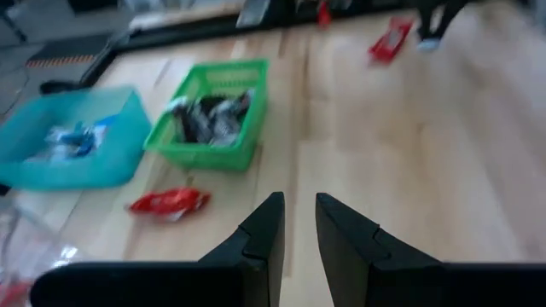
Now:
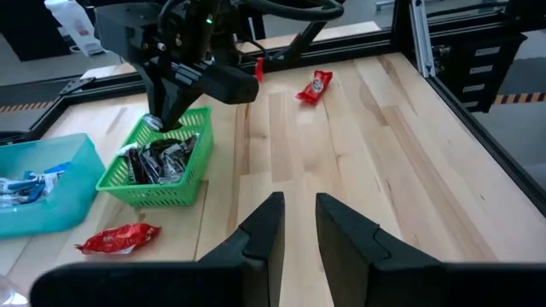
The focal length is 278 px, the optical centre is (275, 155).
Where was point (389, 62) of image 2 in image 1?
[489, 12]
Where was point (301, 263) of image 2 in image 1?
hidden
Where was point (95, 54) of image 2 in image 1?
[141, 7]
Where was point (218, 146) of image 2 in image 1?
[275, 106]
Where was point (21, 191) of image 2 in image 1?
[73, 143]
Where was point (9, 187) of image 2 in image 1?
[62, 138]
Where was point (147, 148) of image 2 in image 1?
[196, 104]
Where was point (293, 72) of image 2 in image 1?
[364, 22]
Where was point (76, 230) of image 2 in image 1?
[125, 187]
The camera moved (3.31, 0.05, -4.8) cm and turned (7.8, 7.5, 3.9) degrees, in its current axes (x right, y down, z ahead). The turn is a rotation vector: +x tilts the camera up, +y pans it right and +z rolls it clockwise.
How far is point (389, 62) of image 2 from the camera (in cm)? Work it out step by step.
Same point in image 1: (489, 12)
Lens distortion: small
With the camera's turn undone = (489, 12) rotated by (-7.8, -7.5, -3.9) degrees = (419, 55)
Parallax in x = 419 − 389 = 30 px
Pixels from centre = 419 − 275 = 144 px
Depth = (focal length × move right − pixels from centre × move ahead) / parallax = (278 × 3.31 − 144 × (-4.8)) / 30 = (920.18 − (-691.2)) / 30 = 1611.38 / 30 = 53.7 cm
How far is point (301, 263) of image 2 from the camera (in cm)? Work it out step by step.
Same point in image 1: hidden, so can't triangulate
Depth ≈ 27.8 cm
